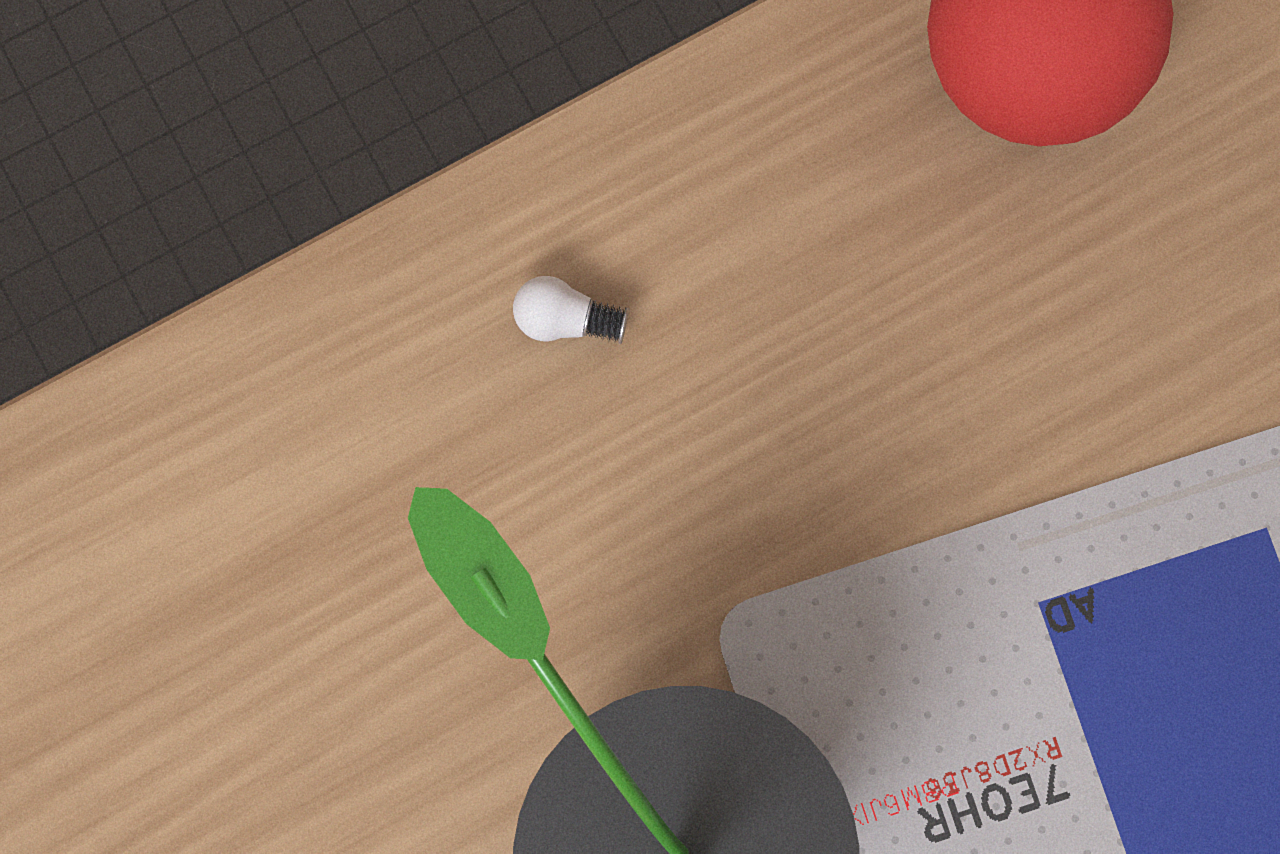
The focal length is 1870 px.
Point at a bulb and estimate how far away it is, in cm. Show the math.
Pixel: (564, 312)
Opposite edges: (513, 306), (628, 312)
Span in the image = sqrt((628 - 513)**2 + (312 - 306)**2) = 115 px
Real span ~ 3.5 cm
Depth = focal length * real span / span in the image = 1870 * 3.5 / 115 = 56.9 cm
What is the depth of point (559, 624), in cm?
56.3
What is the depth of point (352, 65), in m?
1.425
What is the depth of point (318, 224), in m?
1.408
